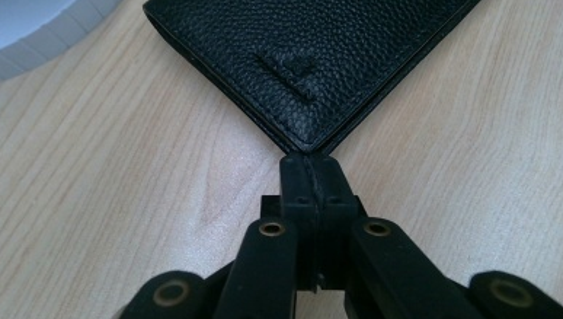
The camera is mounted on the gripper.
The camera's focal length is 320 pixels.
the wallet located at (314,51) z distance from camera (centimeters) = 12
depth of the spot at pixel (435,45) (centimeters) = 13
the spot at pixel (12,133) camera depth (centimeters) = 13
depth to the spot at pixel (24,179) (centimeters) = 12
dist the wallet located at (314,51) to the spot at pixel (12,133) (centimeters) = 13
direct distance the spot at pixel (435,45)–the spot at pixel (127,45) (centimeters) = 13
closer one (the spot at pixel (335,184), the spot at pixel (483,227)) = spot at pixel (335,184)
